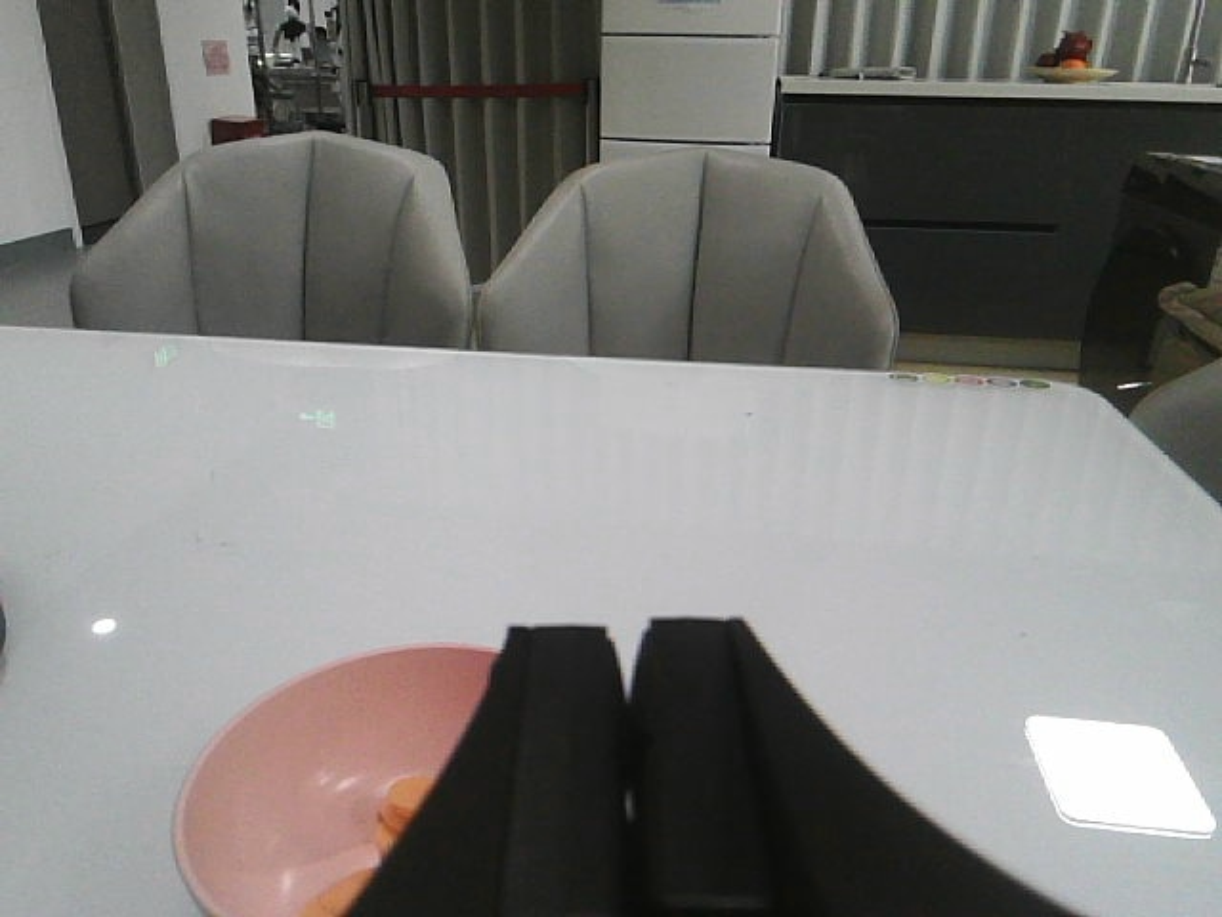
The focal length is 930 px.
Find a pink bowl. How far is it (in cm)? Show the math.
Location: (281, 793)
Edge pixels: (286, 684), (375, 823)
Size in the image = √((375 - 286)² + (823 - 684)²) = 165 px
Actual size ≈ 6.5 cm
Distance from the camera = focal length · actual size / size in the image = 930 · 6.5 / 165 = 36.6 cm
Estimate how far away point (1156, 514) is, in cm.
61.8
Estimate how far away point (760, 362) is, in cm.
114.5
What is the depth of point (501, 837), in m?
0.075
